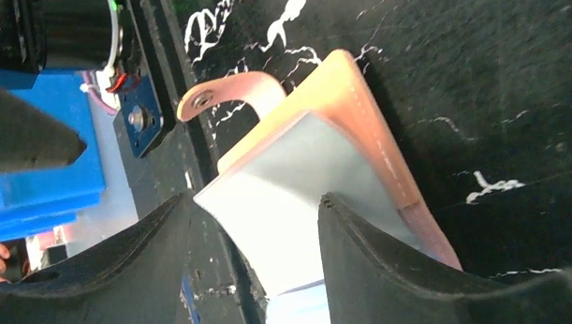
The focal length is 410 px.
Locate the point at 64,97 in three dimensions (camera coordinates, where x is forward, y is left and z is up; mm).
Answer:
(401, 229, 66)

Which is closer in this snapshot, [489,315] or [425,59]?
[489,315]

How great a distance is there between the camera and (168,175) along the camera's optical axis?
0.955 ft

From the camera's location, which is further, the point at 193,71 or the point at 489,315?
the point at 193,71

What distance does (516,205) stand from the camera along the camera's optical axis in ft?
0.376

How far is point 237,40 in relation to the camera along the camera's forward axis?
200 millimetres

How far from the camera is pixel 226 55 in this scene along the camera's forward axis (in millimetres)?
209

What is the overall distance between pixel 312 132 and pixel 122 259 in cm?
7.9

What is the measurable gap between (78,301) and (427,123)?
10.9cm

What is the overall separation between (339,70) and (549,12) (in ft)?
0.200

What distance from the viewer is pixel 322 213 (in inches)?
5.57

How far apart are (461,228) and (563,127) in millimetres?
40

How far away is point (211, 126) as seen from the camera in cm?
23.0

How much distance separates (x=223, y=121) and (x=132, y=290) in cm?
14.8

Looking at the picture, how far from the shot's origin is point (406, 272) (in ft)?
0.257

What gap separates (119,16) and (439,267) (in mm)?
279

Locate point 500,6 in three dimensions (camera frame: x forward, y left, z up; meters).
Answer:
(0.109, -0.056, 0.041)

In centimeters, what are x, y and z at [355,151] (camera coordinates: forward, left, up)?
(13.7, -2.3, 0.4)

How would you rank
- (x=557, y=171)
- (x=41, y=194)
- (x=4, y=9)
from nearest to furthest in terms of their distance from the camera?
(x=557, y=171), (x=4, y=9), (x=41, y=194)

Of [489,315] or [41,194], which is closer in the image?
[489,315]

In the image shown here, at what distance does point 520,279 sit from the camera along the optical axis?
117mm

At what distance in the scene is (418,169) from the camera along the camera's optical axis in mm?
135

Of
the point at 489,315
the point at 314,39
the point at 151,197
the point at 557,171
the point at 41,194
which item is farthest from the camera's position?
the point at 41,194
